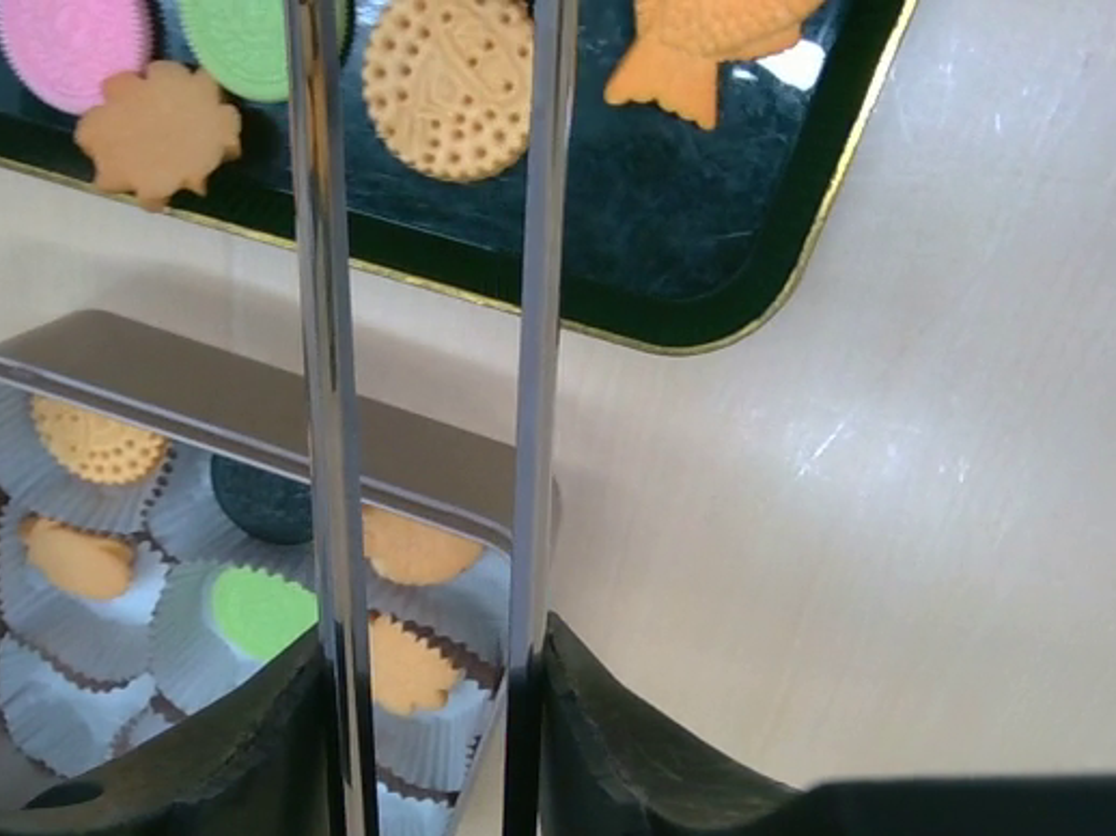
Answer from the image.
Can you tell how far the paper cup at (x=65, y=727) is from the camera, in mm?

338 mm

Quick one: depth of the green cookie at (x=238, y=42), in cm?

22.0 cm

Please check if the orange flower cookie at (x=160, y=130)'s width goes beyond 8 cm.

No

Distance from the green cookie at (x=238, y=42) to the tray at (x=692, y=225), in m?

0.129 m

